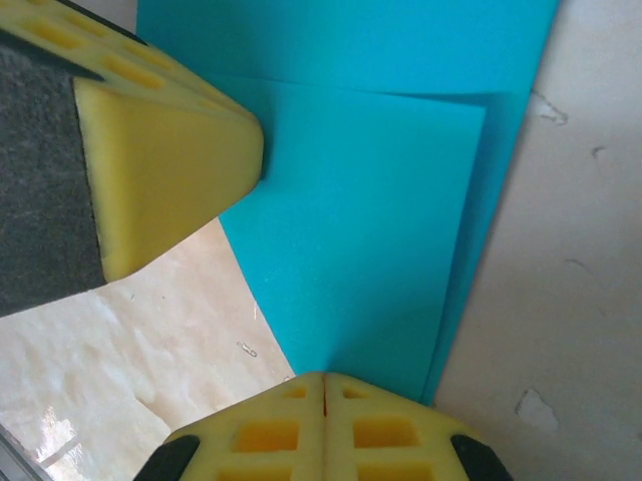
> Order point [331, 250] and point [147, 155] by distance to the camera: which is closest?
point [147, 155]
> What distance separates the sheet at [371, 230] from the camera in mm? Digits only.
79
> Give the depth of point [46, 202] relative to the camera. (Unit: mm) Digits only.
60
